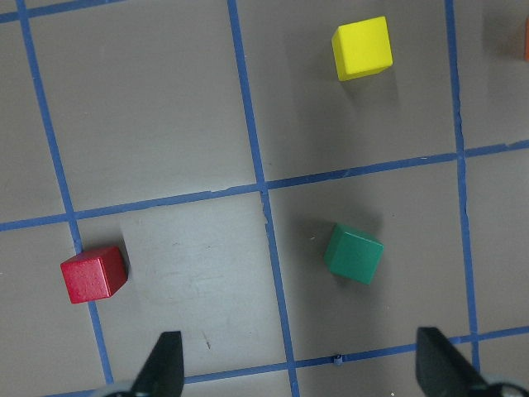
Is the gripper pointing at the green cube seen at 353,254 tightly enough, meaning within 4 cm?
=> No
For alignment with the yellow cube seen at 360,43, is a rightward move of the end effector required?
=> Yes
How far must the end effector move forward until its tips are level with the red block seen at 94,273, in cm? Answer in a sentence.
=> Projected onto the approach axis, the distance from the fingertips to the red block seen at 94,273 comes to 26.6 cm.
Left or right of the claw is the red block seen at 94,273? Answer in a sentence.
=> Measured against the claw, the red block seen at 94,273 lies left.
How much further along its pointing direction must the tool tip go to reach the level of the yellow cube seen at 360,43, in cm? Answer in a sentence.
=> In the pointing direction, the distance still to close between the jaws and the yellow cube seen at 360,43 is 25.8 cm.
